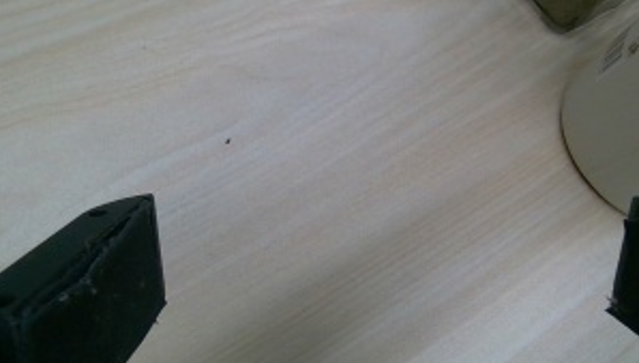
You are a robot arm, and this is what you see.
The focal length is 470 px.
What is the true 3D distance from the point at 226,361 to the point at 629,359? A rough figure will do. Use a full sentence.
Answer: The distance separating the point at 226,361 and the point at 629,359 is roughly 6 in.
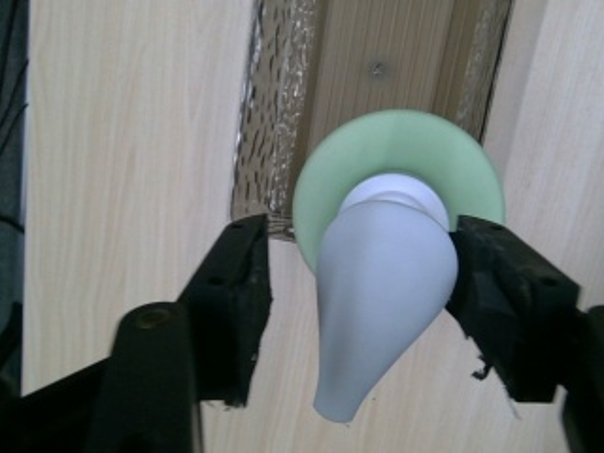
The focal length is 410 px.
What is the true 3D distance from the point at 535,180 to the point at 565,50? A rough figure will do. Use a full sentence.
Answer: The distance separating the point at 535,180 and the point at 565,50 is roughly 4 in.
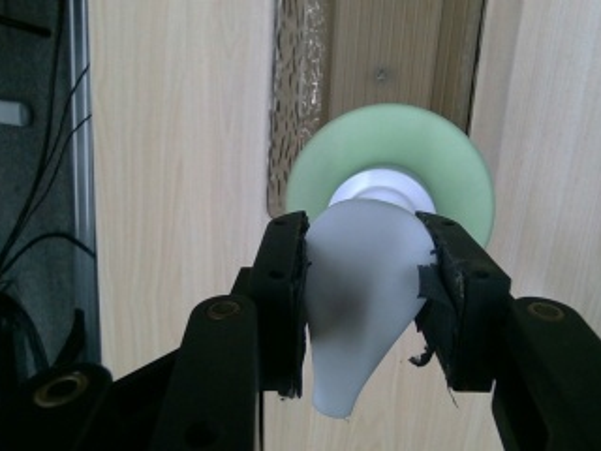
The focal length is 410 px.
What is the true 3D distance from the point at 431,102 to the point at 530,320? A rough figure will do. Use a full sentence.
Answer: The distance separating the point at 431,102 and the point at 530,320 is roughly 13 in.
